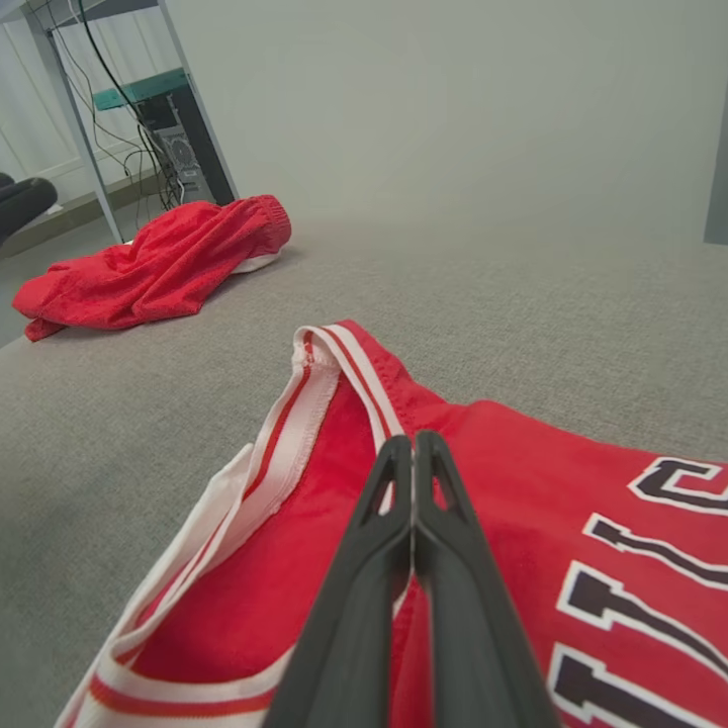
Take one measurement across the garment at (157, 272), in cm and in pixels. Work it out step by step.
Real size ≈ 24.9 cm
Opposite edges: (26, 334), (285, 213)
Size in the image = √((285 - 26)² + (334 - 213)²) = 286 px
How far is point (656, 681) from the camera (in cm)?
9.7
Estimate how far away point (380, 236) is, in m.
0.444
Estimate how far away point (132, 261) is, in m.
0.448
